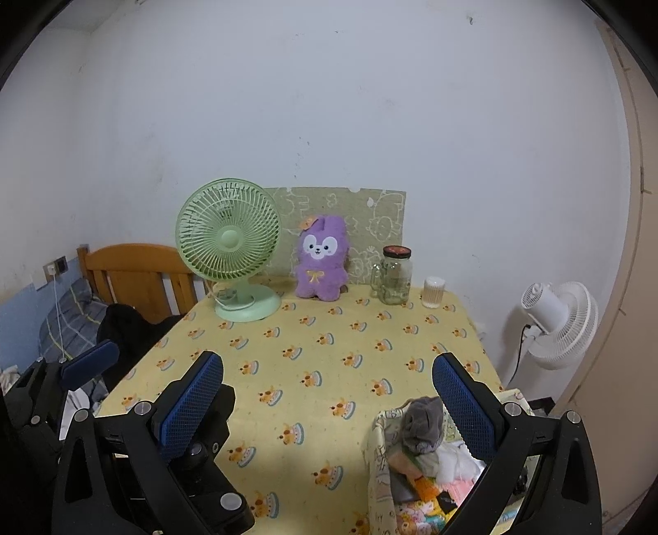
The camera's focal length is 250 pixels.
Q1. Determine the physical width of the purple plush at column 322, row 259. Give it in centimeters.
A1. approximately 12.7 cm

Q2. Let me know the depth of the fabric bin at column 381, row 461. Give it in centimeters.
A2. approximately 17.9 cm

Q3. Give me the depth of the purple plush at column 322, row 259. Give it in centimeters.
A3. approximately 62.8 cm

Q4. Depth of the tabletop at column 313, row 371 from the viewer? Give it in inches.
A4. approximately 16.7 in

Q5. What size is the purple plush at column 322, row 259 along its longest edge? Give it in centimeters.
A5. approximately 22.4 cm

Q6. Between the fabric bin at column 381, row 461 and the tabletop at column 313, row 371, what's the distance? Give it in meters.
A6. approximately 0.257 m

